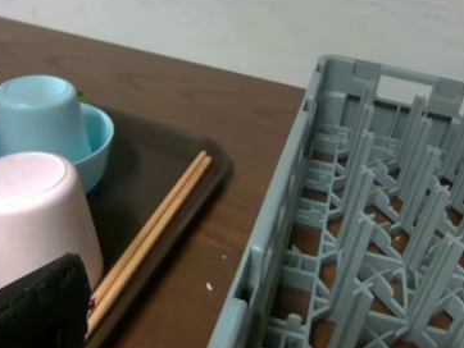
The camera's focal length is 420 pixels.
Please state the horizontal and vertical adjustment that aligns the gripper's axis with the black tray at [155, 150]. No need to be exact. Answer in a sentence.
The sideways and vertical offset from the gripper's axis to the black tray at [155, 150] is 13 centimetres left and 11 centimetres down.
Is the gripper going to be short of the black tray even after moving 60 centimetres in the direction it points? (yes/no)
no
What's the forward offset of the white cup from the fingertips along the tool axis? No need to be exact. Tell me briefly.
Something like 11 centimetres.
